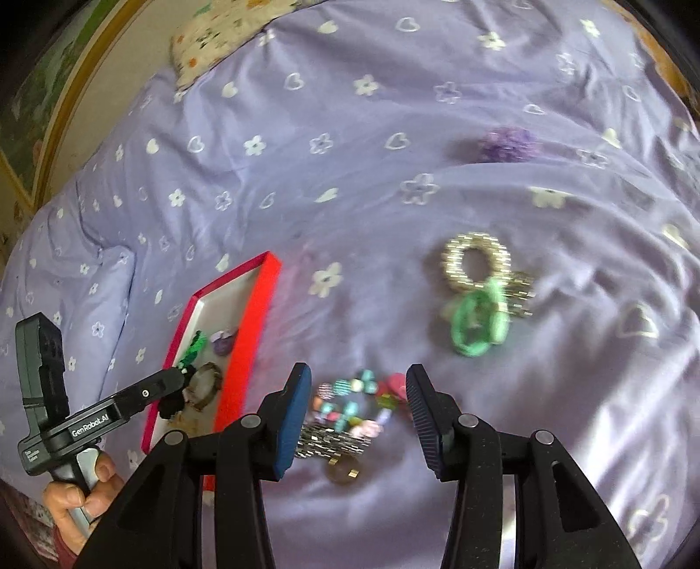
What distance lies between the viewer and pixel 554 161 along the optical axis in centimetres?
21.4

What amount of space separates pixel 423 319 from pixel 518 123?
34.1cm

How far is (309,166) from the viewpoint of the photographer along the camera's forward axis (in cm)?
42.8

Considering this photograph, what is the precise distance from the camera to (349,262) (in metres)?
0.275

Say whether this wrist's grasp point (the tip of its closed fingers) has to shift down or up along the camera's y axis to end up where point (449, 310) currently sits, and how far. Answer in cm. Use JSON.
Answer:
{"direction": "up", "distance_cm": 2.9}

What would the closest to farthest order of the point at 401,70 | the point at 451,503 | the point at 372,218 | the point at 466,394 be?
the point at 451,503, the point at 466,394, the point at 372,218, the point at 401,70

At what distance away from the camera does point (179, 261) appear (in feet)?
1.770

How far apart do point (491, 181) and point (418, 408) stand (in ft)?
0.800

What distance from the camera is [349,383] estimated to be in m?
0.195

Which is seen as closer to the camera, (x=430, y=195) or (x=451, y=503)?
(x=451, y=503)

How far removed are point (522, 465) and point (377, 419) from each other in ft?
0.387

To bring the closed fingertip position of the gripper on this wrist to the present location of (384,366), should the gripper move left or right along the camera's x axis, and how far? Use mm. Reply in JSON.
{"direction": "right", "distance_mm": 20}

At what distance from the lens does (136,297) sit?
60.2cm

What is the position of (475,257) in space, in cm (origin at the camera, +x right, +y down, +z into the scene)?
(9.8, -3.5, 20.4)

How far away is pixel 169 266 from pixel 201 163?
0.891 ft

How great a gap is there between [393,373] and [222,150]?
53.3 cm

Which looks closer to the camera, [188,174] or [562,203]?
[562,203]

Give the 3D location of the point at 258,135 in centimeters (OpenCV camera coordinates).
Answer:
(-19.1, -32.5, 43.4)

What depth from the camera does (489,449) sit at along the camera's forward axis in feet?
0.202

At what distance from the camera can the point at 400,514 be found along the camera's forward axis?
4.66 inches

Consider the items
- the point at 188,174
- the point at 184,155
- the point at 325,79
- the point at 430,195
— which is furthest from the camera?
the point at 188,174

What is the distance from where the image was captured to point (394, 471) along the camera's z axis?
0.139 m

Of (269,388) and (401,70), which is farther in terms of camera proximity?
(401,70)

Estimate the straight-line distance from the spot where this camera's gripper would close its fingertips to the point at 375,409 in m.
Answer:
0.064

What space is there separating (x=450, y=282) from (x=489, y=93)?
14.45 inches

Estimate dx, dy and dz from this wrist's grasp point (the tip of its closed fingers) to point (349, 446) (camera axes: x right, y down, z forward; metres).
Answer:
(-0.006, 0.064, 0.037)

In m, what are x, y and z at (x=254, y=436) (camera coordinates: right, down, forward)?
(-0.031, 0.042, 0.071)
